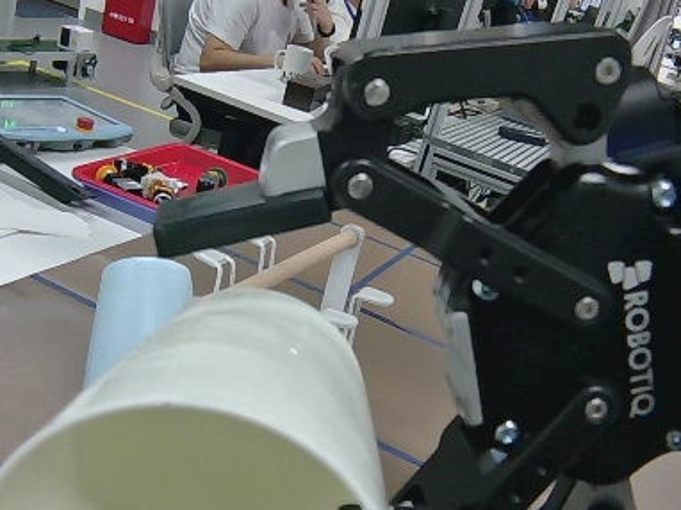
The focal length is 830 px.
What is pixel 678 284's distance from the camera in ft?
0.603

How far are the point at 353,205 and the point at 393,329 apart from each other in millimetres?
768

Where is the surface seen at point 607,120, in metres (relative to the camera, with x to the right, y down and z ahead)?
(0.056, -0.028, 0.175)

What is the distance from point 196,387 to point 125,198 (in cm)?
109.9

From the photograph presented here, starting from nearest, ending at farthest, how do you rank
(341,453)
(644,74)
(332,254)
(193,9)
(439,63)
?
(341,453) → (439,63) → (644,74) → (332,254) → (193,9)

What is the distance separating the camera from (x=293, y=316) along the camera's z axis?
0.649 ft

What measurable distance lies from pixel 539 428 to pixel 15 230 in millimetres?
1000

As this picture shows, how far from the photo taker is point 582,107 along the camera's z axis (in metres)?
0.175

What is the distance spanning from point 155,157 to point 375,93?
127.8 cm

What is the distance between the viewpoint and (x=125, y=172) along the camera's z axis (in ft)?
4.180

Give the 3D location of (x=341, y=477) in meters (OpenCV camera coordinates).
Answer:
(0.000, 0.037, 0.138)

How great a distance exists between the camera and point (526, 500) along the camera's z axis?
192 mm

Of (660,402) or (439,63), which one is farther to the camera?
(660,402)

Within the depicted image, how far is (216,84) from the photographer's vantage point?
2.286m

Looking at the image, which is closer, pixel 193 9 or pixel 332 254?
pixel 332 254

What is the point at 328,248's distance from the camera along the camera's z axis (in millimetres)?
626

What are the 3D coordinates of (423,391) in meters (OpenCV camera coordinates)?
(0.082, 0.135, 0.818)

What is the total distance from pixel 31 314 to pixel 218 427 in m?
0.607

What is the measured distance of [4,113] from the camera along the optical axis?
1.392 metres

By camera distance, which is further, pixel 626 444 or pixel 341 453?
pixel 626 444

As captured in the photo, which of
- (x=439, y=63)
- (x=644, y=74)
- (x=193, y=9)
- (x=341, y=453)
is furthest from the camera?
(x=193, y=9)

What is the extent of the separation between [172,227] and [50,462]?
55 mm

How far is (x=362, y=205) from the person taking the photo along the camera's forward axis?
0.169 m
